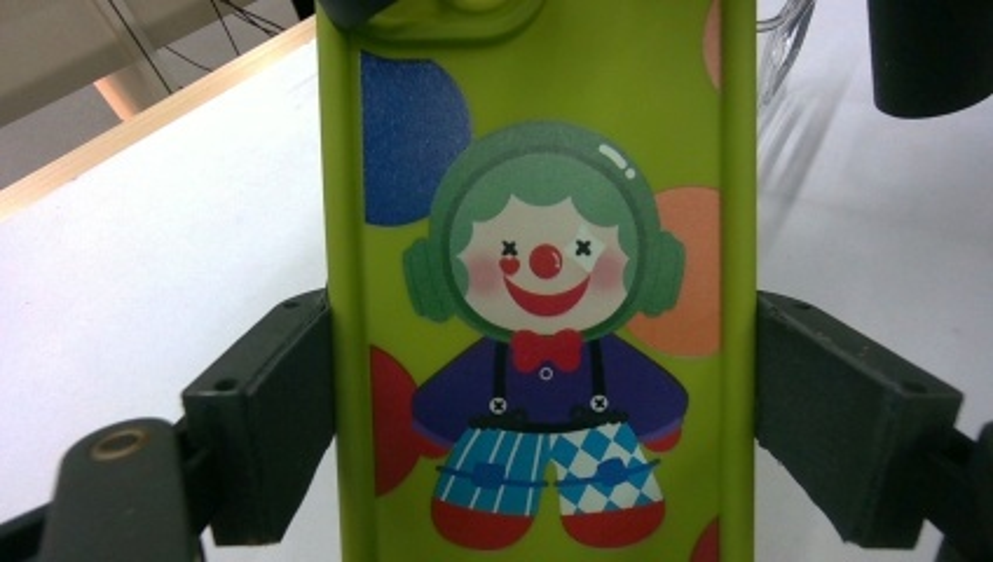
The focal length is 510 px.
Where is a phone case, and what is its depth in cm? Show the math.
Pixel: (539, 122)
Endpoints: (329, 281), (752, 281)
Size in the image = 752 - 329 = 423 px
Actual size ≈ 6.8 cm
Depth = focal length * actual size / size in the image = 510 * 6.8 / 423 = 8.2 cm
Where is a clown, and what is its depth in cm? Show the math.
Pixel: (546, 258)
Endpoints: (540, 122), (551, 492)
Size in the image = sqrt((551 - 540)^2 + (492 - 122)^2) = 370 px
Actual size ≈ 6.0 cm
Depth = focal length * actual size / size in the image = 510 * 6.0 / 370 = 8.3 cm
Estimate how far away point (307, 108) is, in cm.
34.6
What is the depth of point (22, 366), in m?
0.227
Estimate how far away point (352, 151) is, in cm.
8.0
